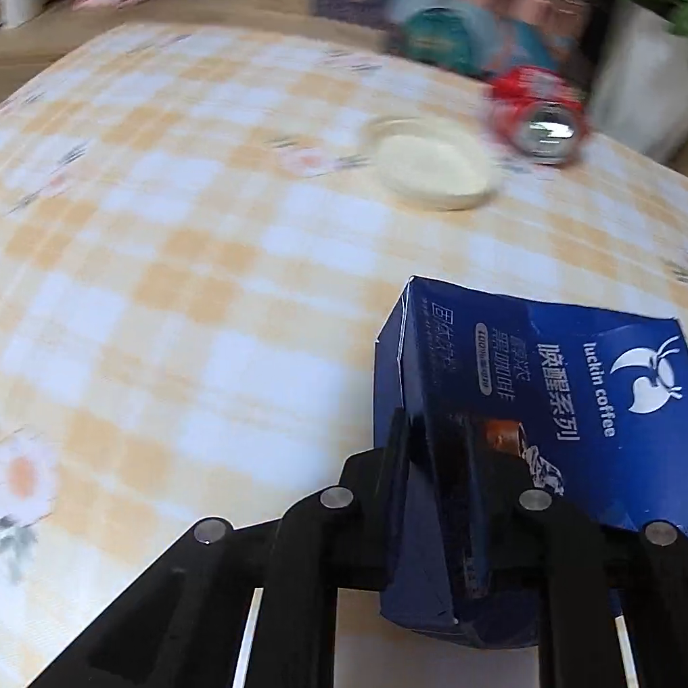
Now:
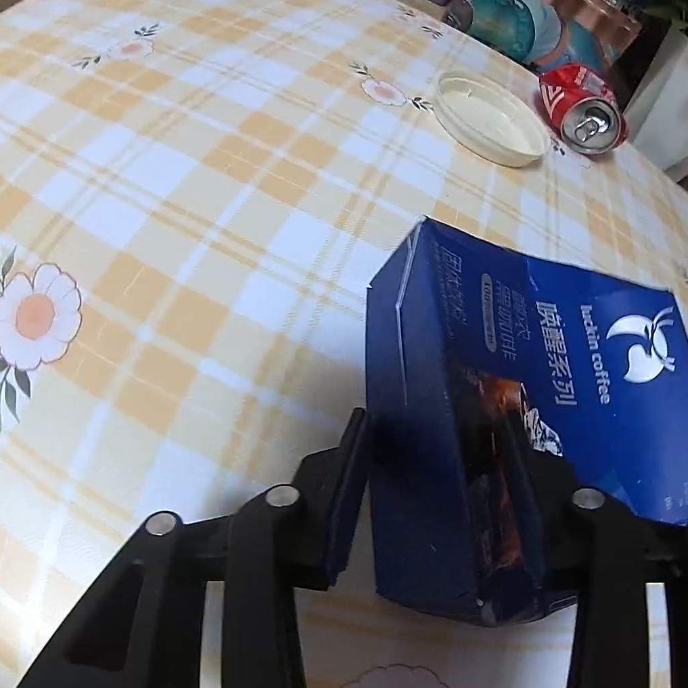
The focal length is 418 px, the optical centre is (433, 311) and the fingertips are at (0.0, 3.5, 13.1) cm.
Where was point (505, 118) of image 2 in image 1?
[447, 151]
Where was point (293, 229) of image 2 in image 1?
[219, 353]
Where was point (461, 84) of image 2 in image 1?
[393, 127]
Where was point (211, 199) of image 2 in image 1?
[142, 339]
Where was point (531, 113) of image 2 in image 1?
[475, 139]
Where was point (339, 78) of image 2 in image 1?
[259, 160]
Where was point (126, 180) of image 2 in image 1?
[69, 331]
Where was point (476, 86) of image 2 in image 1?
[410, 125]
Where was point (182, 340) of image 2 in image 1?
[141, 486]
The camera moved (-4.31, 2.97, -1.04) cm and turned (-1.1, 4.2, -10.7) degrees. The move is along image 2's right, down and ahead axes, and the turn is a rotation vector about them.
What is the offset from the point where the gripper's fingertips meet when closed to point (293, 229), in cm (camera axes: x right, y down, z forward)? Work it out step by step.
Same point in image 1: (219, 353)
Lens distortion: too large to triangulate
Depth ≈ 15.6 cm
Right of the camera ≈ -5.5 cm
Down from the camera ≈ -3.2 cm
From the fingertips = (right, down, depth) − fingertips = (-5.5, -3.2, 15.6) − (0.0, 3.5, 13.1) = (-5.5, -6.7, 2.5) cm
Between the fingers? no
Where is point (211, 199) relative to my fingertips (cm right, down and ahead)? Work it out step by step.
Same point in image 1: (142, 339)
Lens distortion: too large to triangulate
Depth ≈ 14.4 cm
Right of the camera ≈ -8.8 cm
Down from the camera ≈ -4.4 cm
From the fingertips = (right, down, depth) − fingertips = (-8.8, -4.4, 14.4) − (0.0, 3.5, 13.1) = (-8.8, -7.9, 1.3) cm
Between the fingers? no
